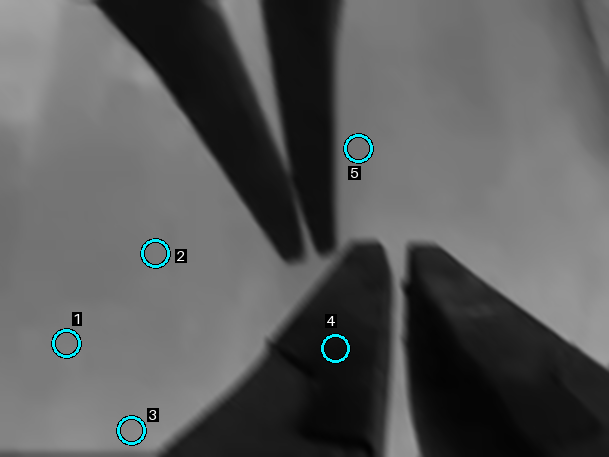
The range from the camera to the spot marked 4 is 7.7 centimeters.
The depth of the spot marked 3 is 15.6 centimeters.
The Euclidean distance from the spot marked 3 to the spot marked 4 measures 9.0 centimeters.
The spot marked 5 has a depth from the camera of 20.2 centimeters.
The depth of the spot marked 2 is 18.0 centimeters.
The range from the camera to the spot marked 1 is 16.6 centimeters.
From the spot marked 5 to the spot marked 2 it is 5.7 centimeters.
